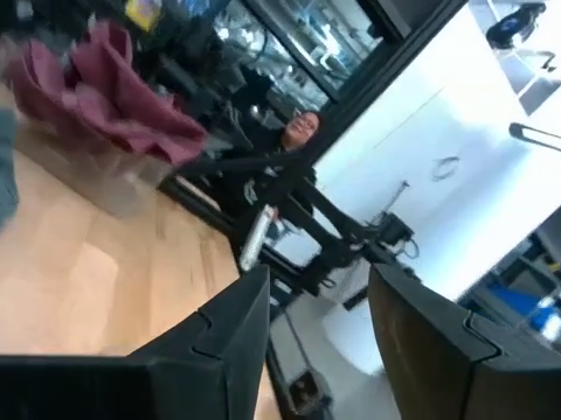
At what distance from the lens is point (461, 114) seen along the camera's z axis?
3235mm

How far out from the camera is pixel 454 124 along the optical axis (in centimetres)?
325.6

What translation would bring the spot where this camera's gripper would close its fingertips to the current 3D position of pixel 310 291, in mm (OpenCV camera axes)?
(68, 189, 865)

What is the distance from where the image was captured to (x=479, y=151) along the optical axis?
3.31 metres

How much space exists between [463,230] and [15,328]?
134.72 inches

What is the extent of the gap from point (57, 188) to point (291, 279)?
0.58 meters

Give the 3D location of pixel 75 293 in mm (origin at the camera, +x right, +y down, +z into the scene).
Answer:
(-199, 81, 359)

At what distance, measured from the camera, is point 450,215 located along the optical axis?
10.740 ft

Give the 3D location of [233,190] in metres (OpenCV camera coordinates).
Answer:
(-0.109, -0.044, 0.868)

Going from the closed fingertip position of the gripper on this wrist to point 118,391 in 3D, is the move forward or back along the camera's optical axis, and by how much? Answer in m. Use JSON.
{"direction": "back", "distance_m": 0.074}

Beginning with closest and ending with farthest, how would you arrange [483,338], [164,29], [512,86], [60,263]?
1. [483,338]
2. [60,263]
3. [164,29]
4. [512,86]

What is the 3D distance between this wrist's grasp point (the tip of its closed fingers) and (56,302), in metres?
0.31

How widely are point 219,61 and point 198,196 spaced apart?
0.31 m

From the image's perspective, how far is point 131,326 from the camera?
0.38m

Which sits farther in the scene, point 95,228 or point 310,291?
point 310,291

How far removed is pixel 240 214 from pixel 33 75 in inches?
19.20

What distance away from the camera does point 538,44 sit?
3100 millimetres

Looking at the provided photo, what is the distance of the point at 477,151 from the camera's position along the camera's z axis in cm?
331.0

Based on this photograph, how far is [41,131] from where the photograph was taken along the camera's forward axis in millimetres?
496

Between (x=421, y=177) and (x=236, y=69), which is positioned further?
(x=421, y=177)

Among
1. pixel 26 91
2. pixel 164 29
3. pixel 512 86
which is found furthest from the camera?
pixel 512 86

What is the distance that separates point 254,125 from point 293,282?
0.39m

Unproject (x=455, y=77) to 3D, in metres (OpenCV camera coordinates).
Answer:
(1.437, -1.093, 3.136)

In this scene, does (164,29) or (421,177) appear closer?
(164,29)

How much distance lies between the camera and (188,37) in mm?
634

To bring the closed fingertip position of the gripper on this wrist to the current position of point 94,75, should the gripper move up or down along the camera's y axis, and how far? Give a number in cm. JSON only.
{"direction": "up", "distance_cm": 19.2}

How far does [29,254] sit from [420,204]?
11.191 ft
